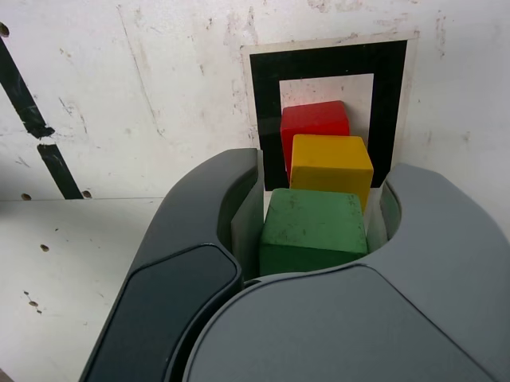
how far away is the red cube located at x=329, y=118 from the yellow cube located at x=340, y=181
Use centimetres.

About 5.5 centimetres apart.

